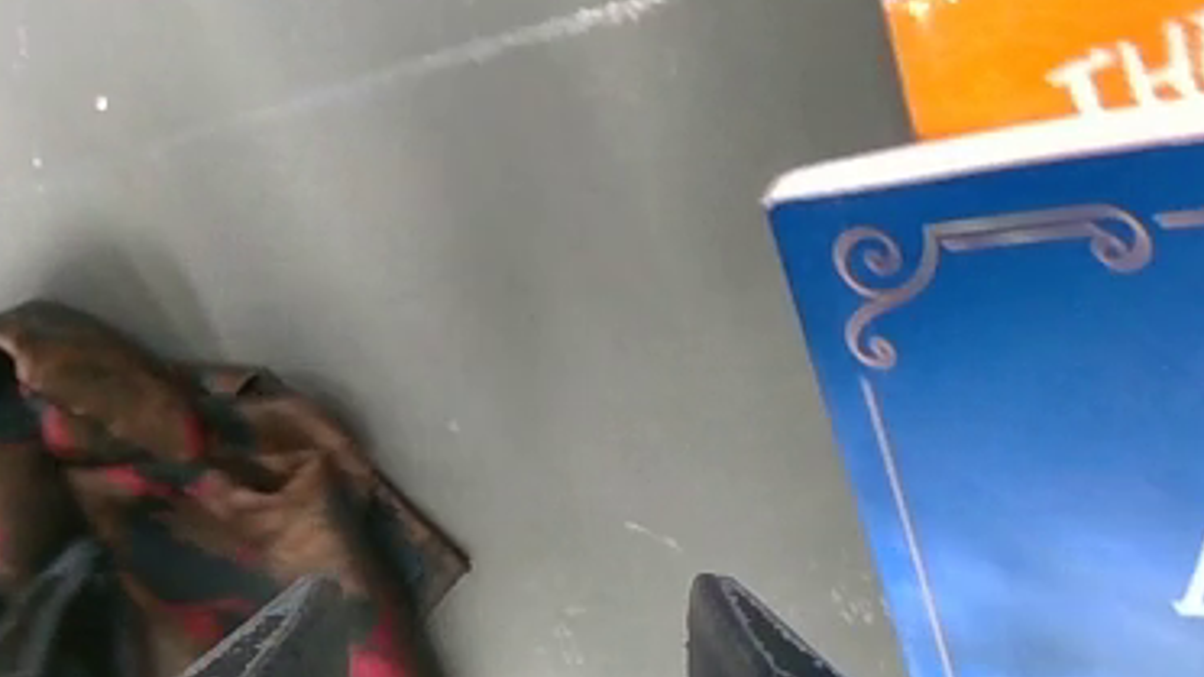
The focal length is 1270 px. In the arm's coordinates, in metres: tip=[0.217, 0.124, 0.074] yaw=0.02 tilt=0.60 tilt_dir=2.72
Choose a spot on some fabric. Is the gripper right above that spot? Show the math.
Fabric: pixel (40, 435)
Going straight down, the gripper lands at: (743, 346)
Error right in the image ~ -0.135 m
Error up in the image ~ -0.050 m
Image right, in the arm's axes = (cos(yaw), sin(yaw)) = (cos(0.02), sin(0.02)) = (1.000, 0.020)
Image up, in the arm's axes = (-sin(yaw), cos(yaw)) = (-0.020, 1.000)
Move = error right * image right + error up * image up = -0.135 * (1.000, 0.020) + (-0.050) * (-0.020, 1.000) = (-0.134, -0.053) m
Target = tip + move = (0.217, 0.124) + (-0.134, -0.053) = (0.083, 0.071) m
Length of the move = sqrt((-0.134)**2 + (-0.053)**2) = 0.144 m
Lined up (within 0.02 m)? 0.144 >= 0.02, so no
